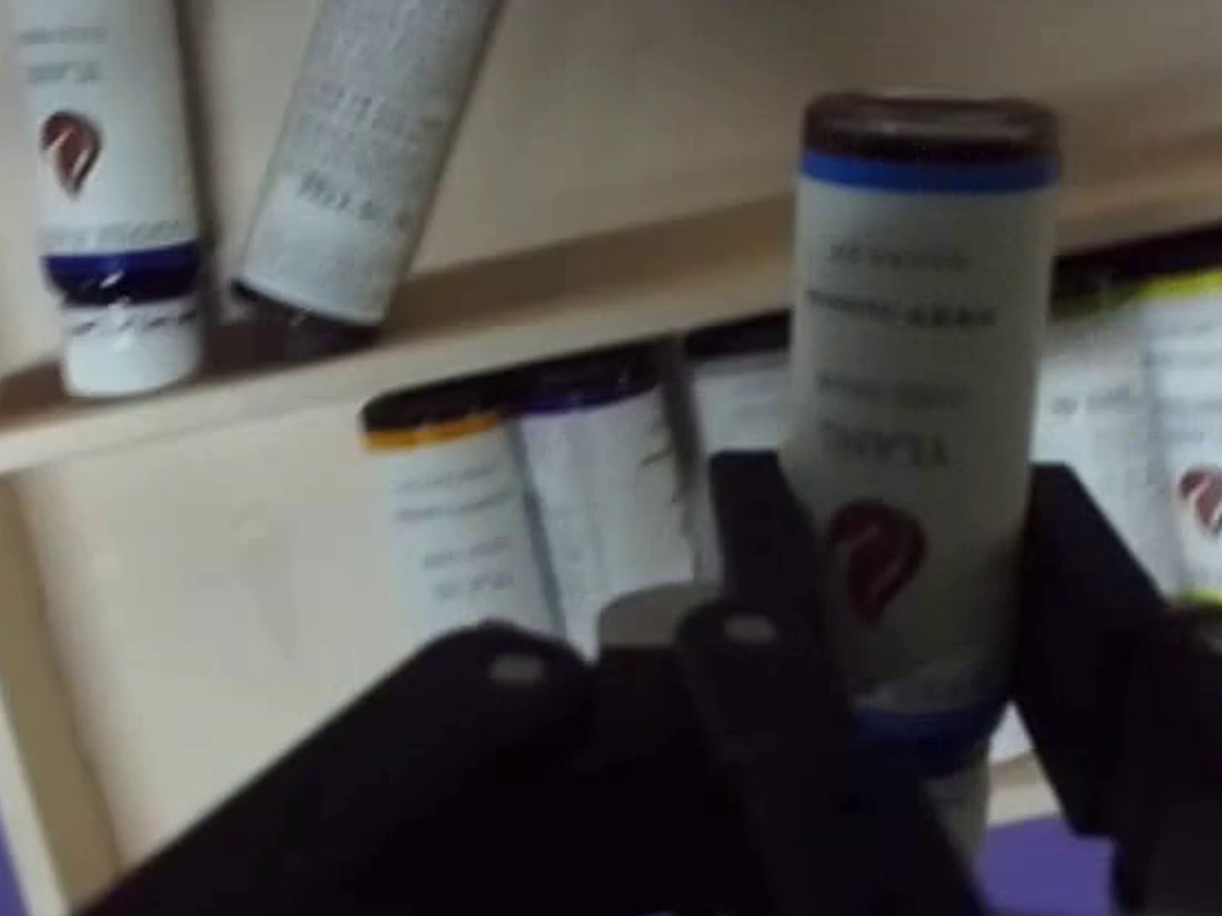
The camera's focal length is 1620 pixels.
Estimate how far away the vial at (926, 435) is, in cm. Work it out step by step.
Actual size ≈ 2.3 cm
Edges: (789, 426), (1028, 442)
Apparent size = √((1028 − 789)² + (442 − 426)²) = 240 px
Distance from the camera = focal length × actual size ÷ apparent size = 1620 × 2.3 ÷ 240 = 15.5 cm
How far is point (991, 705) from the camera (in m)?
0.160
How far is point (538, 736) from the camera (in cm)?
11.5
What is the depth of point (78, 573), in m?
0.268
